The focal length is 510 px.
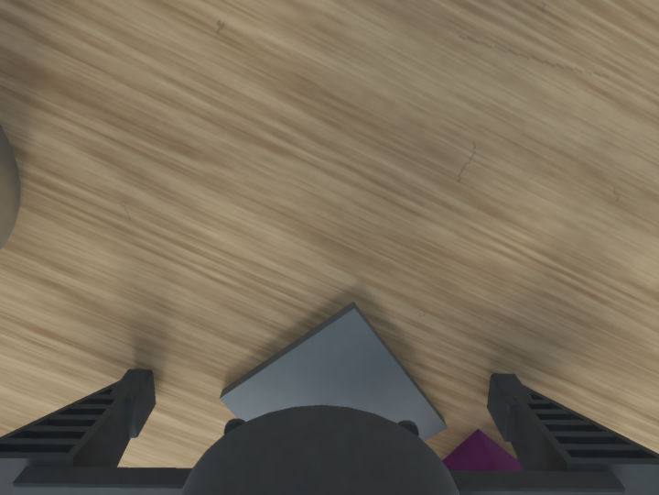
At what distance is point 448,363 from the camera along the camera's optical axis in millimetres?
159

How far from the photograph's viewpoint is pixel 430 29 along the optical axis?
0.130 m

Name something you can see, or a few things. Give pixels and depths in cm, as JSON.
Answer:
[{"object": "tile", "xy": [336, 377], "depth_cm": 15.4}]

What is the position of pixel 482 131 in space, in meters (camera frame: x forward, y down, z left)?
(0.138, -0.031, -0.041)

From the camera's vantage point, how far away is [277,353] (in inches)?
6.15

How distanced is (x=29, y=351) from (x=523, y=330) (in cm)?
15.1

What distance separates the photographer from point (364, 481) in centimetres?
8.0

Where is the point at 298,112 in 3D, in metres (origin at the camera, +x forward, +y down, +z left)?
(0.136, -0.036, 0.008)

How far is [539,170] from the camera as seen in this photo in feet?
0.464

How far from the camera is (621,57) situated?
0.437 ft

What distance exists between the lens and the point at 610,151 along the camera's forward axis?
14.0cm

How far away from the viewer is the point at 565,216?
14.6 cm
